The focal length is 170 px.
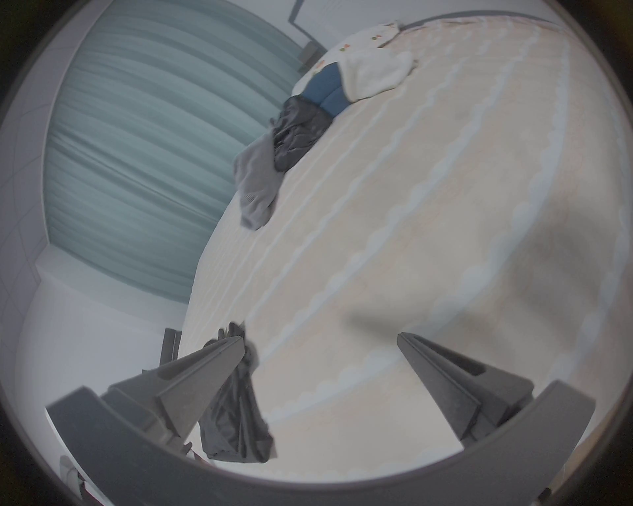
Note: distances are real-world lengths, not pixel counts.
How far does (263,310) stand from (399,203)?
0.724 feet

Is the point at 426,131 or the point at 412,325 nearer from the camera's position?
the point at 412,325

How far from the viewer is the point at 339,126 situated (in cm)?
28.9

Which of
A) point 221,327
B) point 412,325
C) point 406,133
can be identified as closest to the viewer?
point 412,325

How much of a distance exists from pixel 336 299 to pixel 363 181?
13.2 cm

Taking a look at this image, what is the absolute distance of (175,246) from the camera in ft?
5.158

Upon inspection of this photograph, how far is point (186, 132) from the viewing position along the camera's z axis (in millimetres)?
961

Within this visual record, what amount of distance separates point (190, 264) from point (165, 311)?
3.063 ft

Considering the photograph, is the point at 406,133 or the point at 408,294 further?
the point at 406,133

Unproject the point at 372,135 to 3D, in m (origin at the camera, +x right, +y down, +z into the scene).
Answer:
(0.078, -0.164, 0.200)

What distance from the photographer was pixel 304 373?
14.4cm

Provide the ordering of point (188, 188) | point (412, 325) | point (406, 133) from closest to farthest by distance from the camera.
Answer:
point (412, 325) → point (406, 133) → point (188, 188)

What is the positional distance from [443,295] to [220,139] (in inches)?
63.95

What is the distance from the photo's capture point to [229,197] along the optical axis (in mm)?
1438

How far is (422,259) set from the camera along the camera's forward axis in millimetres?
109

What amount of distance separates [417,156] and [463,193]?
0.213ft

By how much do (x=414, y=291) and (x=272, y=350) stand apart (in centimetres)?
17.5

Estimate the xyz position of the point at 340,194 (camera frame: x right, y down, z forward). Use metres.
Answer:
(0.030, -0.073, 0.203)

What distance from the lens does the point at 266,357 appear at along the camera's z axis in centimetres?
19.5

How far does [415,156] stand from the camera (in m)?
0.138

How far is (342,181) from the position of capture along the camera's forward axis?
0.692ft

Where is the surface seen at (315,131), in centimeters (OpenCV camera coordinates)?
(-0.2, -26.9, 32.7)

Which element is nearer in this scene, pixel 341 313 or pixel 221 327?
pixel 341 313
